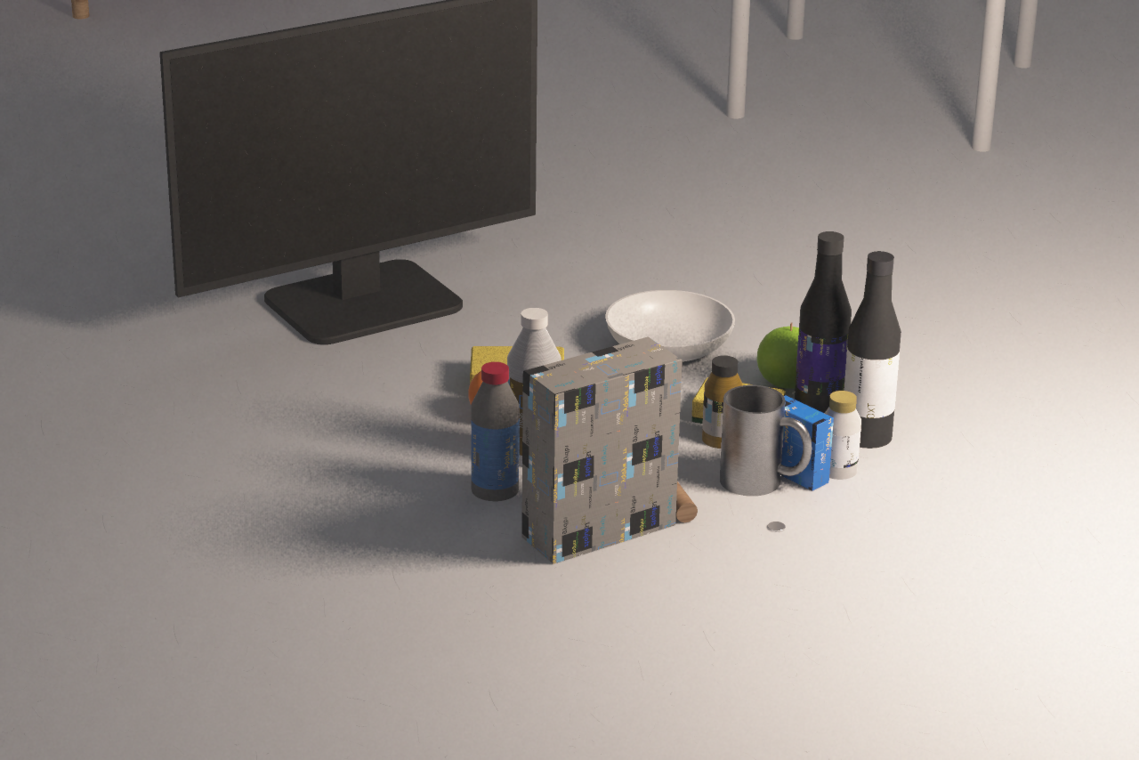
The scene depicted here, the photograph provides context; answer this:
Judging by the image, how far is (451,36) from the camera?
3107mm

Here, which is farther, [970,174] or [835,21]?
[835,21]

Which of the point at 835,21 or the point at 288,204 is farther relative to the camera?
the point at 835,21

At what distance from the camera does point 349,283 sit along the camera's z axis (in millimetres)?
3189

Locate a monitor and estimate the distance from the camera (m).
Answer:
[350, 156], 3.099 m

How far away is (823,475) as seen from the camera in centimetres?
279.9

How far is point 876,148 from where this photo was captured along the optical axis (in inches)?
145.92

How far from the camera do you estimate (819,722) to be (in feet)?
7.87

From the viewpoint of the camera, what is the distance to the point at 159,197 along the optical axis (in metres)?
3.50

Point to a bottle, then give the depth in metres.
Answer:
[844, 434], 2.793 metres

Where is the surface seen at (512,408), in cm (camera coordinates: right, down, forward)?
(-6.3, 3.1, 272.4)

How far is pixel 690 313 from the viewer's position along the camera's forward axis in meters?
3.15

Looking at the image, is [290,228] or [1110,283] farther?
[1110,283]

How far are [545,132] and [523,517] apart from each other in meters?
1.18

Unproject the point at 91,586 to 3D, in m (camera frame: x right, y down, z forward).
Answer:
(-0.500, 0.216, 2.596)

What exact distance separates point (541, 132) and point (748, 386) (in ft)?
3.45

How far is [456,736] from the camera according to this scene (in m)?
2.37

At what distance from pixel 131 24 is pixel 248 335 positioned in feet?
3.94

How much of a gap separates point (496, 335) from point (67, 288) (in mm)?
575
